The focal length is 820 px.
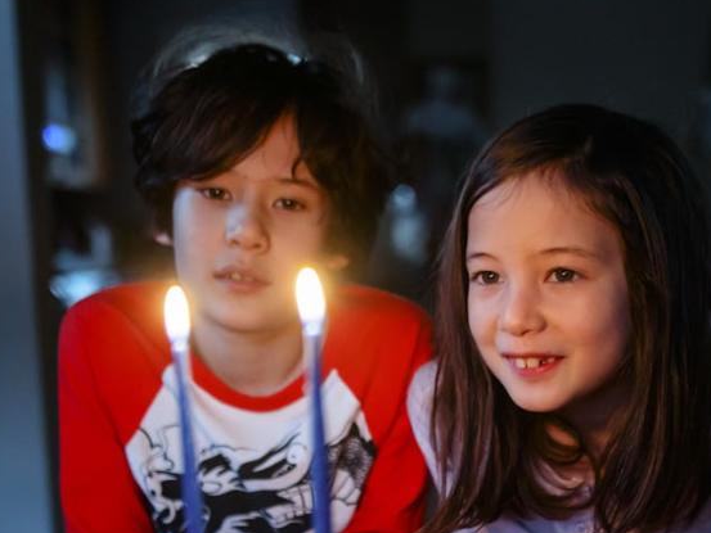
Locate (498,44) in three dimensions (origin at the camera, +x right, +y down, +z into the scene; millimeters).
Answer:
(463, -714, 2610)

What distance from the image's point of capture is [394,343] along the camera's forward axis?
78cm

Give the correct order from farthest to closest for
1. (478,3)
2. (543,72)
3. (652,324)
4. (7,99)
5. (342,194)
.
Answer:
(478,3)
(543,72)
(7,99)
(342,194)
(652,324)

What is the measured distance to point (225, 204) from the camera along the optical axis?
741mm

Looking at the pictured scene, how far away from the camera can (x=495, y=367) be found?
656 millimetres

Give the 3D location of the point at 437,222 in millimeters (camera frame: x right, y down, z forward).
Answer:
(79, -41, 770)

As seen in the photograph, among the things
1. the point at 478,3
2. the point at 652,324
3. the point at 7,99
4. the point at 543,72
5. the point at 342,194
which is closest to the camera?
the point at 652,324

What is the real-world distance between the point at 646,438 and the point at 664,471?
0.03 meters

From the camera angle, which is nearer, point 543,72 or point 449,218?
point 449,218

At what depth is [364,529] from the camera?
778 millimetres

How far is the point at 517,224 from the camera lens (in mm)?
633

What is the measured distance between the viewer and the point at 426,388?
0.76 metres

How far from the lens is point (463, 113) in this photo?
126 inches

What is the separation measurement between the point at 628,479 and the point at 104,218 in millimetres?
3024

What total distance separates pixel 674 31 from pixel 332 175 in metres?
1.80

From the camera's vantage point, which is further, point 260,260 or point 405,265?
point 405,265

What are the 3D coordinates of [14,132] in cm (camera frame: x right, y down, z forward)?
(-54, -21, 137)

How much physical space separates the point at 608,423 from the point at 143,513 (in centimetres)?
45

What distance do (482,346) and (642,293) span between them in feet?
0.44

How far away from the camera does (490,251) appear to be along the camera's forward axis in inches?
25.3

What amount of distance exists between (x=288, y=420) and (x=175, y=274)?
0.18 m

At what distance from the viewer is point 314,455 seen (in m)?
0.47
